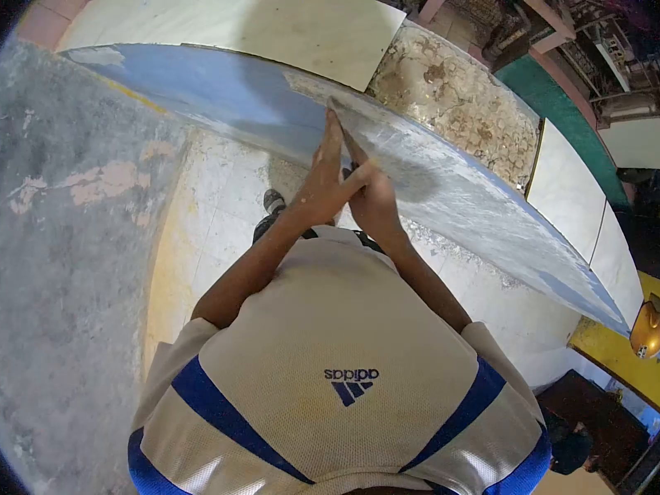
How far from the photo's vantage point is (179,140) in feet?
3.998

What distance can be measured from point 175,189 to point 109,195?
62.4 cm

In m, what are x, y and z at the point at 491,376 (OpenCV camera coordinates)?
(0.162, 0.130, 0.194)

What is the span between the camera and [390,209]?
34.9 centimetres

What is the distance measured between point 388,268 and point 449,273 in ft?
4.992

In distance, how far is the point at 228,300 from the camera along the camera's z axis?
331 millimetres

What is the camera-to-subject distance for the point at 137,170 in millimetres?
972

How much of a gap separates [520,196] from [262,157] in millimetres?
1424

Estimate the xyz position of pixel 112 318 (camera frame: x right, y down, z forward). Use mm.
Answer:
(-1351, 435, 1088)

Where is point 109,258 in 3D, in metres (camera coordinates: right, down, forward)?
(-1.178, 0.057, 0.971)

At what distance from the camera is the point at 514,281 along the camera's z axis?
1.675m

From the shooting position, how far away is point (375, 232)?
35.1cm

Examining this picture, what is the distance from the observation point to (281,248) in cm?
33.4

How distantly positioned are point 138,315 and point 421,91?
6.702 feet

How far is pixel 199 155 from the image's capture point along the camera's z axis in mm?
1403

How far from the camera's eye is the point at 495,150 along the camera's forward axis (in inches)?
12.12

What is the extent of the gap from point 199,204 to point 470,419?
5.524 feet
